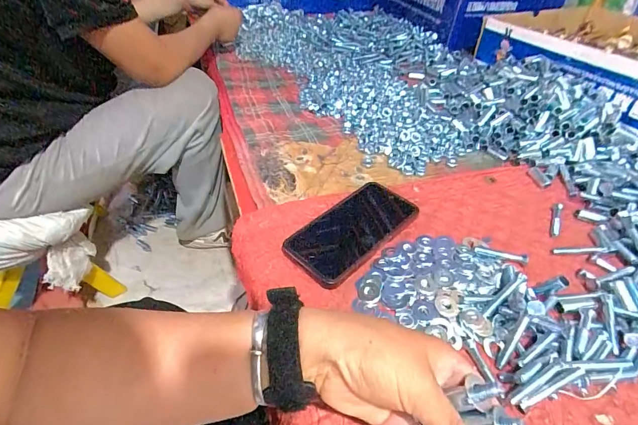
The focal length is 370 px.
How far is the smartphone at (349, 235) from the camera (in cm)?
43.6
